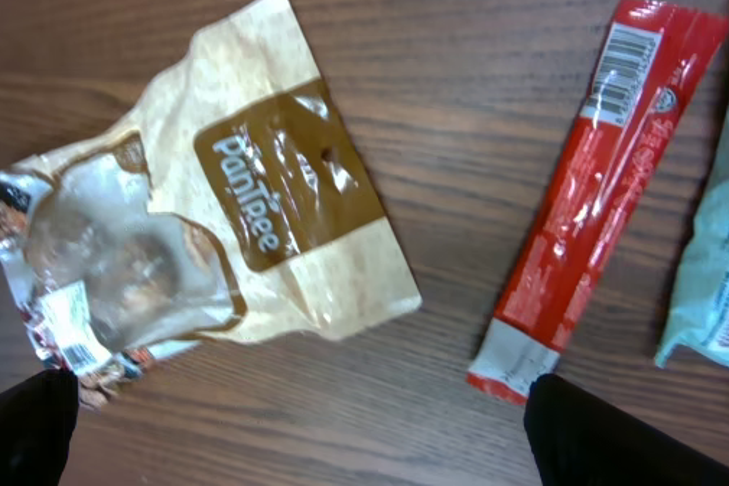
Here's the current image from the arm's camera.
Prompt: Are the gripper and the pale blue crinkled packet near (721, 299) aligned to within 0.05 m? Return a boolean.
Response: false

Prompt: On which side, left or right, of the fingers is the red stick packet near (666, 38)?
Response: right

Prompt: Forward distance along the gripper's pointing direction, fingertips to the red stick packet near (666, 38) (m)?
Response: 0.098 m

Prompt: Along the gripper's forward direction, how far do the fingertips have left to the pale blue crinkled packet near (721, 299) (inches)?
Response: 2.2 in

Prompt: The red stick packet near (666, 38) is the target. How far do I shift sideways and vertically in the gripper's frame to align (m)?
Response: right: 0.122 m / up: 0.063 m

